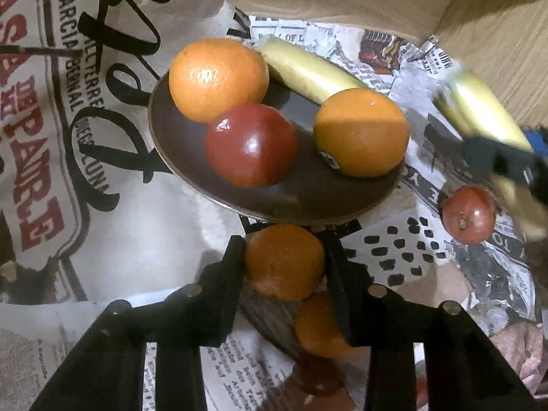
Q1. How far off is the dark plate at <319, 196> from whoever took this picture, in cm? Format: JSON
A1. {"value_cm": 15.1}

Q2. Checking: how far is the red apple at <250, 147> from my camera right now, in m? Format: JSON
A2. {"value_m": 0.120}

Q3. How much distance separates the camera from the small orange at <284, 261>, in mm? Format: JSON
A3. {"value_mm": 98}

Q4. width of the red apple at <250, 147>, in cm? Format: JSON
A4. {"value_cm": 4.6}

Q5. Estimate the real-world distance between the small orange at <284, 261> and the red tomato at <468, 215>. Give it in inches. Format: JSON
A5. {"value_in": 5.6}

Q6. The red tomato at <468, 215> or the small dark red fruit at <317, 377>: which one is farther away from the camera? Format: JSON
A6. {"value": "red tomato"}

